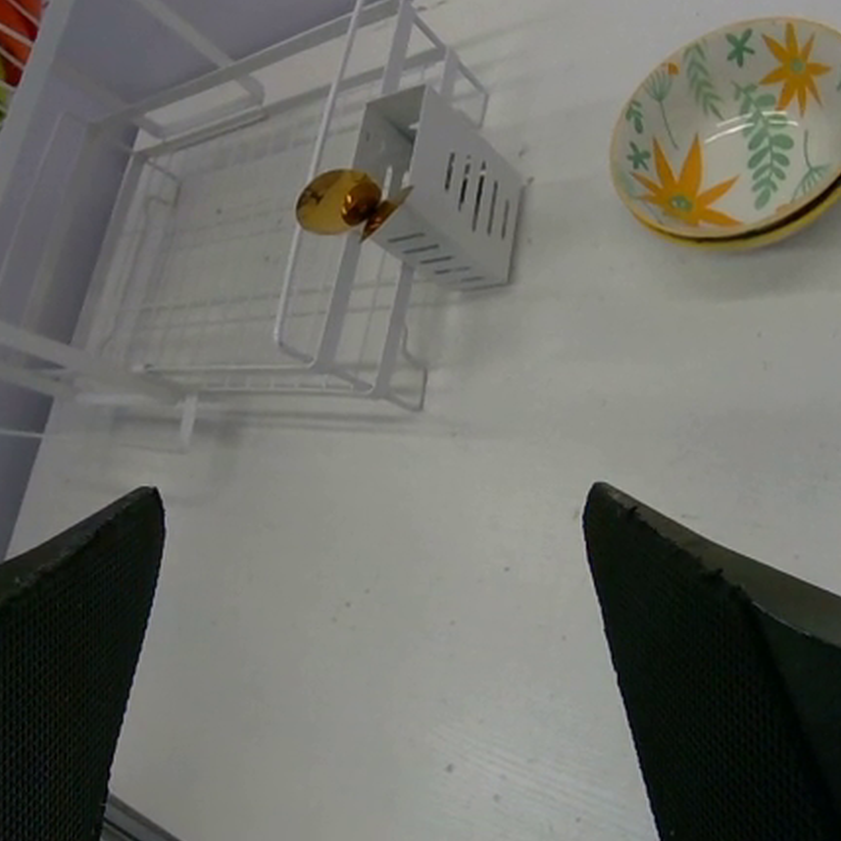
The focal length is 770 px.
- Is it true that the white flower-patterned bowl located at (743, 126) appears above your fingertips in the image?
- Yes.
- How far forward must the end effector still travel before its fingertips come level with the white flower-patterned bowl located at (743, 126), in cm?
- Close to 30.2 centimeters.
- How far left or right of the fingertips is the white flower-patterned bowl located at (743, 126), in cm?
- I'd say 20.2 centimeters right.
